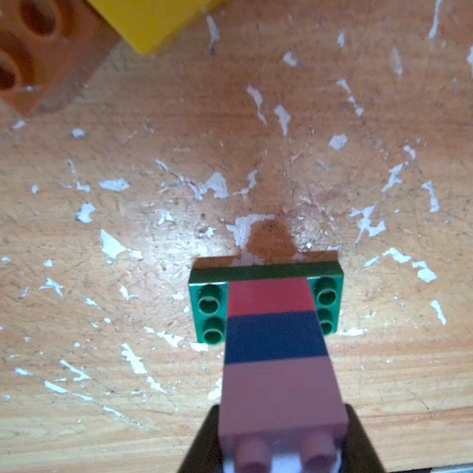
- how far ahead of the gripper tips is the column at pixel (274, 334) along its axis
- about 12 mm
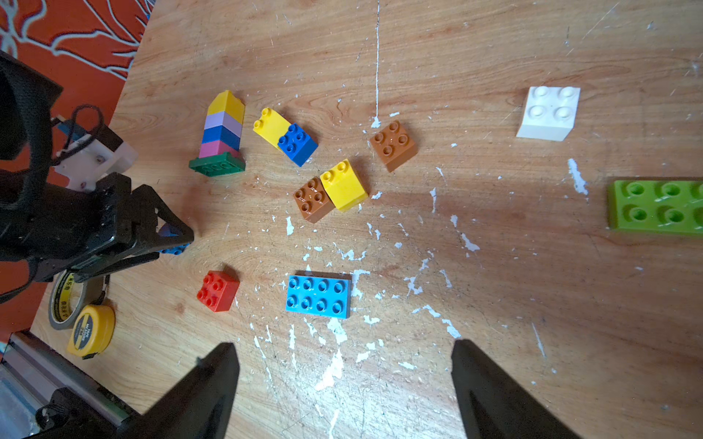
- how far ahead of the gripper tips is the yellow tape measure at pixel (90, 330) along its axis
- about 161 mm
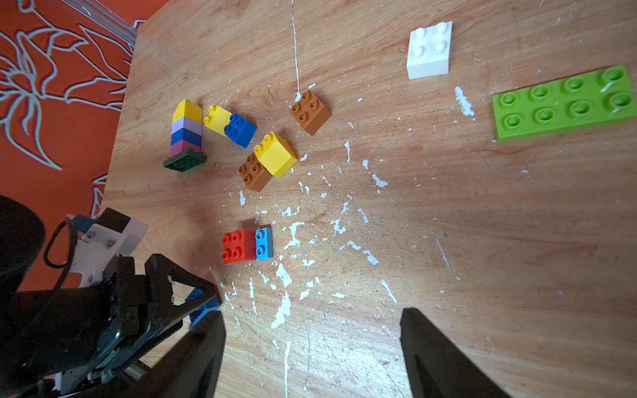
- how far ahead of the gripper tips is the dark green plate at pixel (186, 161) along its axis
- about 265 mm
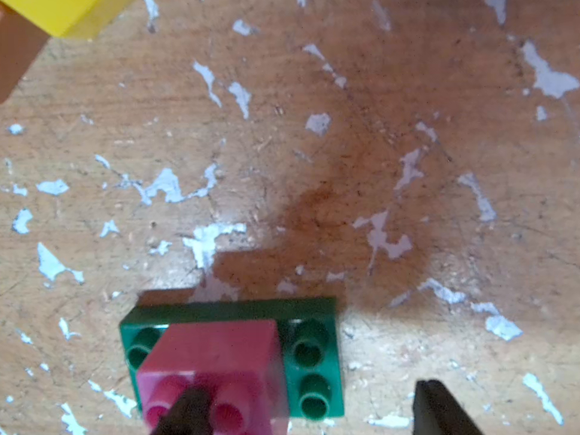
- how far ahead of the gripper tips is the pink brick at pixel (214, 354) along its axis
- about 6 mm
